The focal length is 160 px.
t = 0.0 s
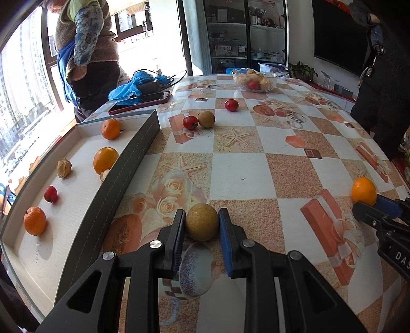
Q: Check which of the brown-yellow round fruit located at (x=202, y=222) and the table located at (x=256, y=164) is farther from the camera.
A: The table
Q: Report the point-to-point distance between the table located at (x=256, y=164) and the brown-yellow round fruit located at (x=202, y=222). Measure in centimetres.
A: 9.8 cm
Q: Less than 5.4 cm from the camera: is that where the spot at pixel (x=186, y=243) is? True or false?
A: False
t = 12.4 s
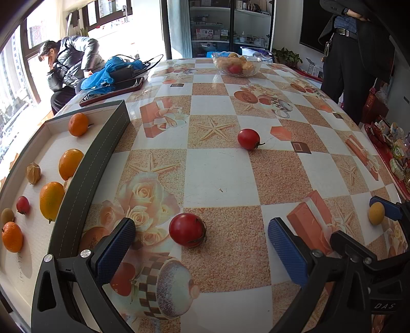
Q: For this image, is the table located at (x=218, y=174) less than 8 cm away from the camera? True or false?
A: False
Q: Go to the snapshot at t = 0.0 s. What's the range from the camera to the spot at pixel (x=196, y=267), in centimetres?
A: 10.0 cm
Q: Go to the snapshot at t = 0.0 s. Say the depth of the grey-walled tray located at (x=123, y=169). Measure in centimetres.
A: 14.9 cm
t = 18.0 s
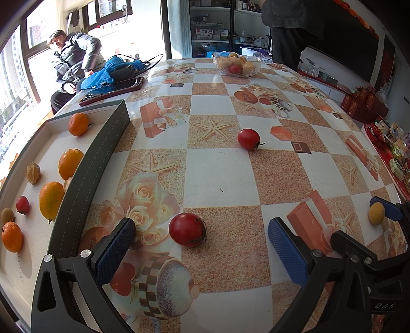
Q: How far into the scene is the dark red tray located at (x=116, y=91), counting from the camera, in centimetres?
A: 26.3 cm
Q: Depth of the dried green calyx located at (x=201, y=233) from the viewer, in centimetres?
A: 9.5 cm
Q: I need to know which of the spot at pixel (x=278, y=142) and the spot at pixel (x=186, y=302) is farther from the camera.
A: The spot at pixel (x=278, y=142)
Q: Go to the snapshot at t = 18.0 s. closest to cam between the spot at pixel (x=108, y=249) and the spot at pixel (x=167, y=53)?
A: The spot at pixel (x=108, y=249)
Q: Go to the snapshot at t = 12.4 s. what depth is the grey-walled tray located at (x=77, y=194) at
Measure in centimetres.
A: 10.1 cm
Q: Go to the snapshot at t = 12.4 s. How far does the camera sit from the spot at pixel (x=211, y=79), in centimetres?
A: 29.0 cm
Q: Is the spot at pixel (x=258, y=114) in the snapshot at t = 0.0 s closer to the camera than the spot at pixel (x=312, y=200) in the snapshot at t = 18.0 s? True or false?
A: False
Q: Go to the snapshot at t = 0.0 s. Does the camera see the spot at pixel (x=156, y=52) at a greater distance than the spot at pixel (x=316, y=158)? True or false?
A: True
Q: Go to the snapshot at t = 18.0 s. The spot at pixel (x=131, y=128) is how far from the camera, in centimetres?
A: 18.7 cm
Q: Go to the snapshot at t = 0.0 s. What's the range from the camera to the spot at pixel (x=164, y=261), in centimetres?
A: 6.6 cm
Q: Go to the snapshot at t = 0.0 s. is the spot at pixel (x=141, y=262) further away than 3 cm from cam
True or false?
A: True
